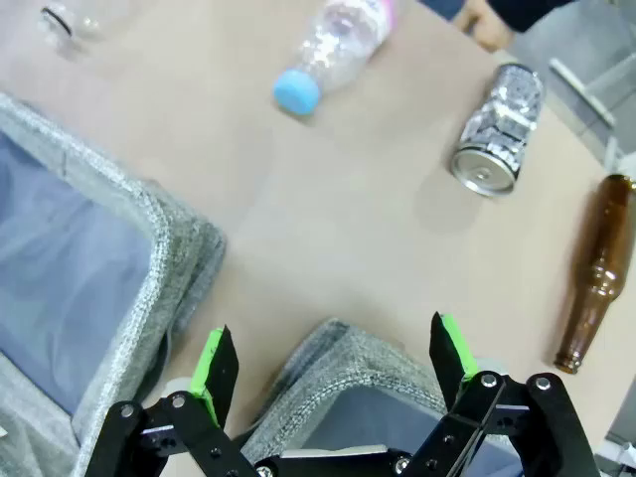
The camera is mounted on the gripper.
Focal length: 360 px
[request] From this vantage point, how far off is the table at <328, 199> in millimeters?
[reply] 259
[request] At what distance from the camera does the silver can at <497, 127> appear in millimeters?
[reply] 237
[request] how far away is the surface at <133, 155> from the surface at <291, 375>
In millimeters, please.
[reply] 198
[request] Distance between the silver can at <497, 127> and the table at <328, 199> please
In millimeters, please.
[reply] 138
